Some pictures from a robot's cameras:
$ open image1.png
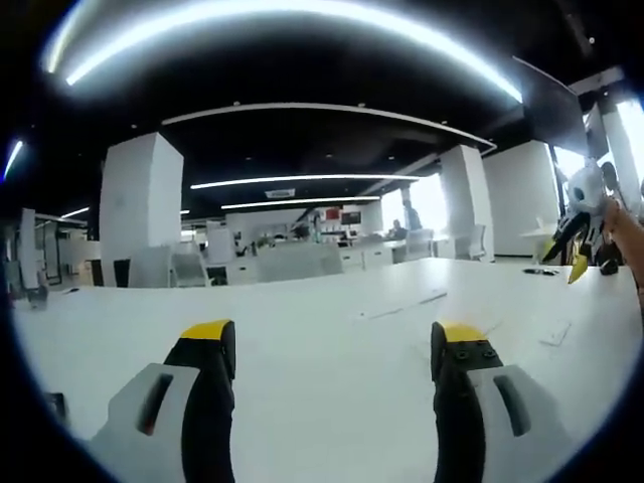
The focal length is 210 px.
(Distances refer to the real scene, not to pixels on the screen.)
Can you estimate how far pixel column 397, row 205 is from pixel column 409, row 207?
~0.43 m

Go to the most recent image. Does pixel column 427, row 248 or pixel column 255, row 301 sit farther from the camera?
Pixel column 427, row 248

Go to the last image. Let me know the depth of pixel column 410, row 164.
~4.40 m

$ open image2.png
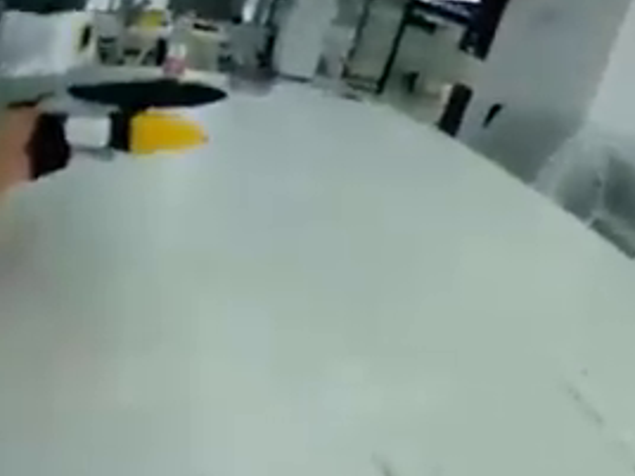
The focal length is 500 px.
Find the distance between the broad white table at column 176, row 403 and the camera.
~0.28 m

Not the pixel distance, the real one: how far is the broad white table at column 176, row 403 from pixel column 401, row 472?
~0.14 m

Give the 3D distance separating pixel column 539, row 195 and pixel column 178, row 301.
~1.02 m

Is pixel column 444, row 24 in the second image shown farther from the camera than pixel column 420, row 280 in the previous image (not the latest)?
Yes

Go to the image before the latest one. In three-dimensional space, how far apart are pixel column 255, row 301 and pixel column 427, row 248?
~2.53 m

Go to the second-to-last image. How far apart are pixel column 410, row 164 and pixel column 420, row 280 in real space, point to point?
~4.28 m

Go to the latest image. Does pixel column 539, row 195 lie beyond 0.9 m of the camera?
Yes

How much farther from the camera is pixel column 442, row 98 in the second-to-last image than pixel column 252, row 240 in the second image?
1.69 m

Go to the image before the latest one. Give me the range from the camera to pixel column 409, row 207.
~4.65 m

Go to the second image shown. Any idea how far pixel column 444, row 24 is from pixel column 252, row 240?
~5.29 m

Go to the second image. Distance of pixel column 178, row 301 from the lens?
~0.37 m

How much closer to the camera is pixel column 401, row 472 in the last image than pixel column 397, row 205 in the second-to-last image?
4.78 m

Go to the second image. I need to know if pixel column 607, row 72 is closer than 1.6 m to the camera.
No

